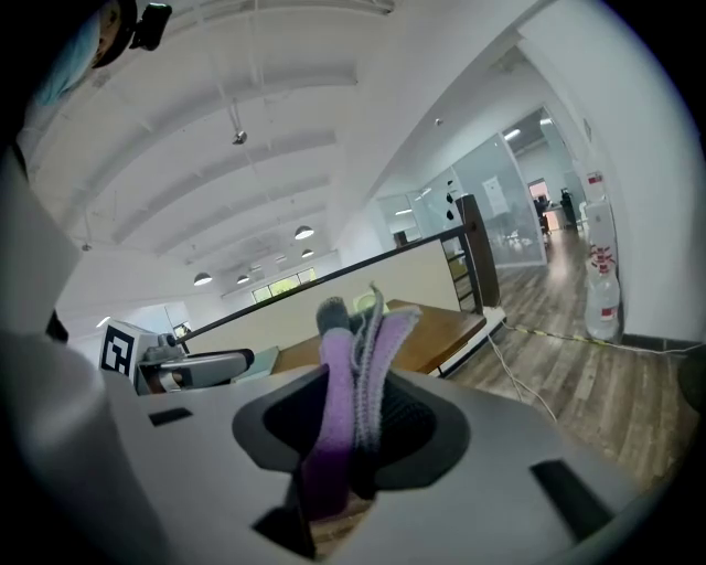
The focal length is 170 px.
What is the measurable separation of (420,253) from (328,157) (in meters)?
3.786

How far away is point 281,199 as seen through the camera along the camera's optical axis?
4077 mm

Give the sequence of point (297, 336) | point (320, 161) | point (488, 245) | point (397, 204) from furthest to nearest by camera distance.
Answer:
point (397, 204) > point (320, 161) > point (488, 245) > point (297, 336)

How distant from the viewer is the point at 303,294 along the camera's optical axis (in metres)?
0.880

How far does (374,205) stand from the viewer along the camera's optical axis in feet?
12.108

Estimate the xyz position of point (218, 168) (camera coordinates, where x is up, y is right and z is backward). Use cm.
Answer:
(219.2, -259.0, -224.7)

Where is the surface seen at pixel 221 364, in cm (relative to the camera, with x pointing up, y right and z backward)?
(-8.8, -14.5, -14.0)

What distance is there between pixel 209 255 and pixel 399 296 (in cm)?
614.9

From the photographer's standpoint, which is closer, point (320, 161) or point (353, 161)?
point (353, 161)

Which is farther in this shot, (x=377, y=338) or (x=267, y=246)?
(x=267, y=246)

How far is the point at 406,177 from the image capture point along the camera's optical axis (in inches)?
146.42

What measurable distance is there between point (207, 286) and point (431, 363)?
774.6cm

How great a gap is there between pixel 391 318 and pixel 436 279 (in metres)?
1.147

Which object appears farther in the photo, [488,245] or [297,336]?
[488,245]

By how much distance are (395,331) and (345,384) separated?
4.0 centimetres

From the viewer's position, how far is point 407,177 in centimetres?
372.7

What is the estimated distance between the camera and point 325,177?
13.269 ft

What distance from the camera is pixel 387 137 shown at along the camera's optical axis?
168.8 centimetres

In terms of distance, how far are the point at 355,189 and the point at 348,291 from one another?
9.749 feet

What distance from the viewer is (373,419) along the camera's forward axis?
0.069 meters

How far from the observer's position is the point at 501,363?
3.048ft

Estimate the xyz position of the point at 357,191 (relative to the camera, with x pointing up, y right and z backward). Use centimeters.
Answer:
(185.3, 5.5, -309.6)

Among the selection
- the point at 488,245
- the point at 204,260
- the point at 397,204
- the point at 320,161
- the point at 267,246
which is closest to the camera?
the point at 488,245
